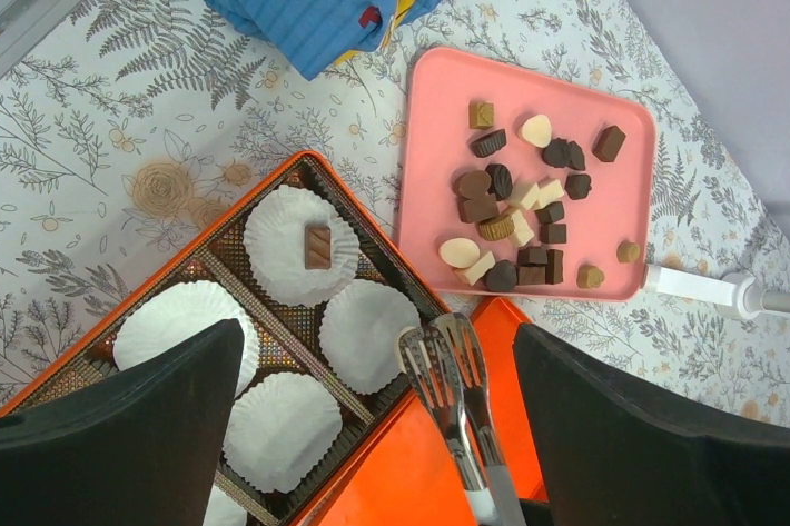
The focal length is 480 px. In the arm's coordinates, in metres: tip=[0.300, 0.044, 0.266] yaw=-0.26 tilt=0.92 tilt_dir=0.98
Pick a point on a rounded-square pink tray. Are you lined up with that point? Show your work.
Rounded-square pink tray: pixel (458, 78)
Where the gripper would land, going straight down: (263, 289)
Error right in the image ≈ 0.182 m
Error up in the image ≈ 0.193 m
Image right, in the arm's axes = (cos(yaw), sin(yaw)) = (cos(-0.26), sin(-0.26)) = (0.966, -0.257)
Image up, in the arm's axes = (-sin(yaw), cos(yaw)) = (0.257, 0.966)
Move = error right × image right + error up × image up = 0.182 × (0.966, -0.257) + 0.193 × (0.257, 0.966) = (0.225, 0.140) m
Target = tip + move = (0.300, 0.044) + (0.225, 0.140) = (0.525, 0.184) m
Length of the move = √(0.225² + 0.140²) = 0.265 m
Lined up (within 0.02 m)? 0.265 ≥ 0.02, so no
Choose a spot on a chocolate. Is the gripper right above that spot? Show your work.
Chocolate: pixel (487, 144)
Where the gripper would land, going straight down: (263, 289)
Error right in the image ≈ 0.204 m
Error up in the image ≈ 0.131 m
Image right, in the arm's axes = (cos(yaw), sin(yaw)) = (cos(-0.26), sin(-0.26)) = (0.966, -0.257)
Image up, in the arm's axes = (-sin(yaw), cos(yaw)) = (0.257, 0.966)
Move = error right × image right + error up × image up = 0.204 × (0.966, -0.257) + 0.131 × (0.257, 0.966) = (0.231, 0.074) m
Target = tip + move = (0.300, 0.044) + (0.231, 0.074) = (0.531, 0.118) m
Length of the move = √(0.231² + 0.074²) = 0.243 m
Lined up (within 0.02 m)? 0.243 ≥ 0.02, so no
